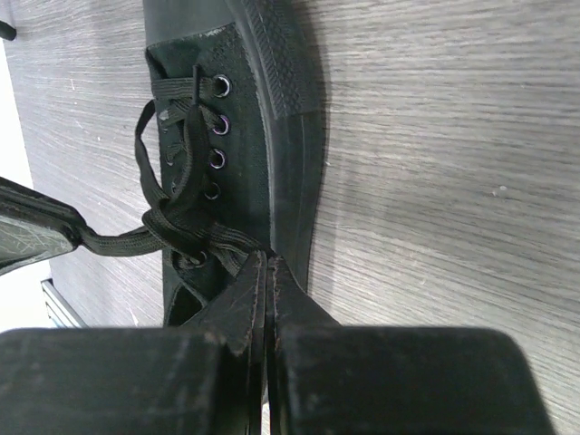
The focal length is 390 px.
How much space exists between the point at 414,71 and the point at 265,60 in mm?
56

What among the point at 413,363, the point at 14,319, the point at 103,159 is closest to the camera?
the point at 413,363

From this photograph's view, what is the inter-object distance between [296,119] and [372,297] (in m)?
0.088

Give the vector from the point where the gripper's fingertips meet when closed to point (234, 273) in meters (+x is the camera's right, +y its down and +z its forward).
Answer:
(-0.015, 0.007, 0.018)

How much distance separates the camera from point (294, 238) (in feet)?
0.608

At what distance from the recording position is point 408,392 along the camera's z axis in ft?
0.103

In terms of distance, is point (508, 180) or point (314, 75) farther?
point (314, 75)

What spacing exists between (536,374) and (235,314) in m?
0.119

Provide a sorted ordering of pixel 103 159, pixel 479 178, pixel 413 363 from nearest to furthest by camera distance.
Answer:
pixel 413 363, pixel 479 178, pixel 103 159

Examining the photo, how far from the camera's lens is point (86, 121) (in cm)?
37.2

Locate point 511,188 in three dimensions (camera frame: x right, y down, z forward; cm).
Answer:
(7.4, -0.9, 13.2)

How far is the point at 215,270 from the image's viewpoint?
0.585 ft

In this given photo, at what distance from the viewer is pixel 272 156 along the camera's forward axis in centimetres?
16.5

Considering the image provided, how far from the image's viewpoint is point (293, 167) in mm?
169

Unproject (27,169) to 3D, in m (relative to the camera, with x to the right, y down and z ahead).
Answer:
(-0.402, -0.073, 0.580)

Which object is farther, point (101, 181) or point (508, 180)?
point (101, 181)

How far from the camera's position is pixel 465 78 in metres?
0.134

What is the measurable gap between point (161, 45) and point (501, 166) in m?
0.147

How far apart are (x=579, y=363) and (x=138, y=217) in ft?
1.032

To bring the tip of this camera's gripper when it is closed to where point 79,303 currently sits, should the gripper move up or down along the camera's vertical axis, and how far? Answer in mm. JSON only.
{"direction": "down", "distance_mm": 106}

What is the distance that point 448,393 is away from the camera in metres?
0.032

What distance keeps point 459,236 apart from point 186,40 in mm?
135

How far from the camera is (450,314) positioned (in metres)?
0.158

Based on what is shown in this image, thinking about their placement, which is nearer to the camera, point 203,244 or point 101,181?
point 203,244

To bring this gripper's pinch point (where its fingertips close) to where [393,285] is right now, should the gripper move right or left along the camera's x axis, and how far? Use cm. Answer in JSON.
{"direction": "right", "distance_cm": 5.4}

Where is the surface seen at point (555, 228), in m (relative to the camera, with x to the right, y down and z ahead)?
(0.084, 0.004, 0.127)

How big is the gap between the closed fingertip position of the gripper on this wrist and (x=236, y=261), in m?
0.022
